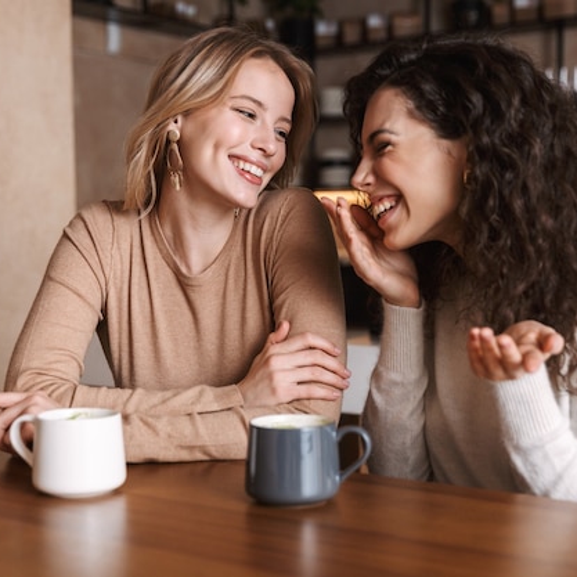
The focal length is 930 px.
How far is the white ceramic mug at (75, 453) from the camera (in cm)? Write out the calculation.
Endpoints: (11, 447), (124, 447)
True span ≈ 11.3 cm
Span in pixels = 124 − 11 = 113 px
Distance from the camera = focal length × true span ÷ span in pixels = 930 × 11.3 ÷ 113 = 93.0 cm
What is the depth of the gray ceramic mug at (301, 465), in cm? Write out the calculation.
Endpoints: (246, 459), (368, 459)
True span ≈ 11.5 cm
Span in pixels = 368 − 246 = 122 px
Distance from the camera = focal length × true span ÷ span in pixels = 930 × 11.5 ÷ 122 = 87.7 cm
